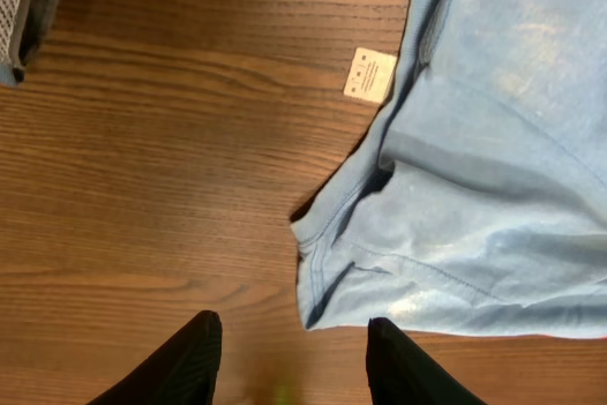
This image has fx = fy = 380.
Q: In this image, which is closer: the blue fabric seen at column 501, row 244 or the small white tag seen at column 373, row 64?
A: the small white tag
